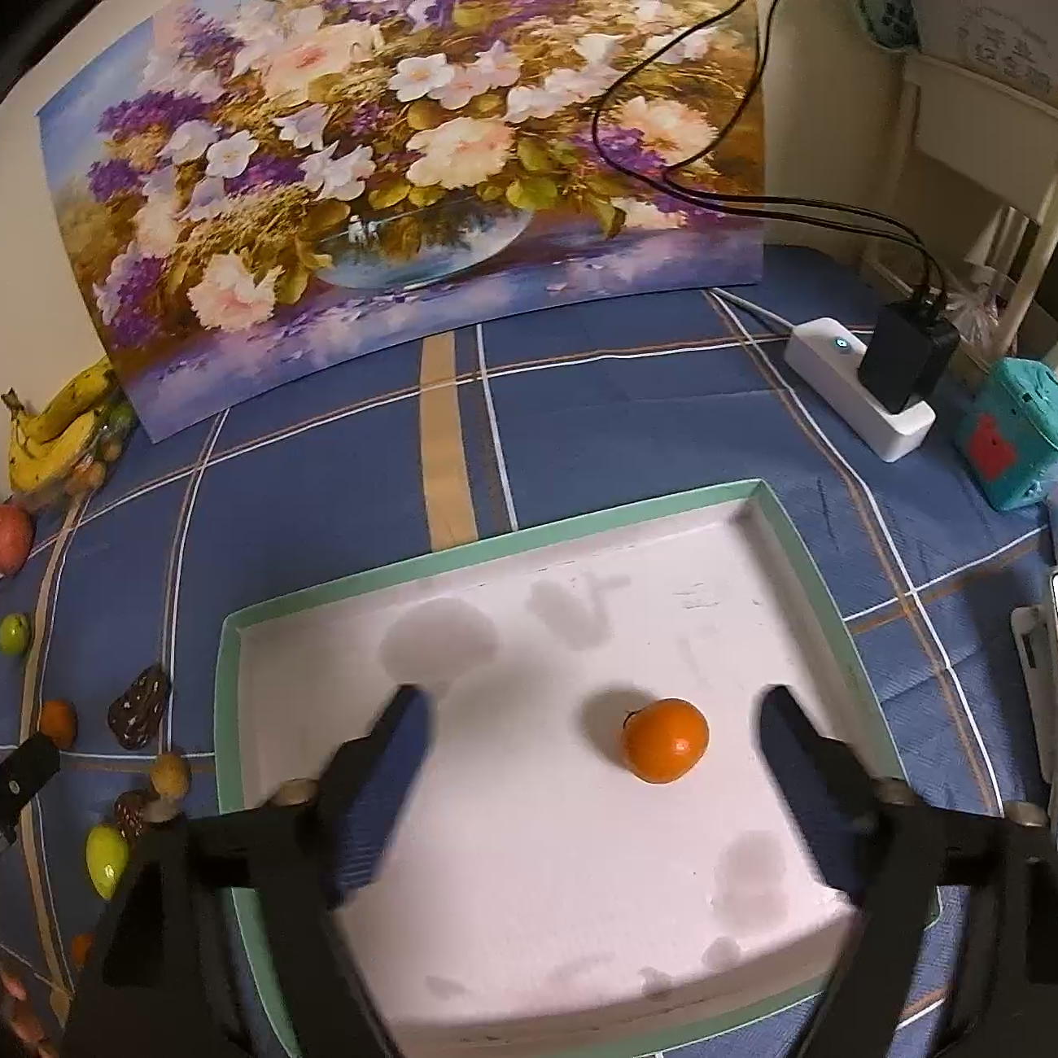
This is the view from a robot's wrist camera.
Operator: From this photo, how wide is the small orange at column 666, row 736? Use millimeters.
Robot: 34 millimeters
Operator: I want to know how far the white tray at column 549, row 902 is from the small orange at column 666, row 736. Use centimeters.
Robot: 8.8 centimeters
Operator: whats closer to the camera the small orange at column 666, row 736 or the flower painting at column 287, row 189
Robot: The small orange
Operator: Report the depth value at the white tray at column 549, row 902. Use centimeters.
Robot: 17.0 centimeters
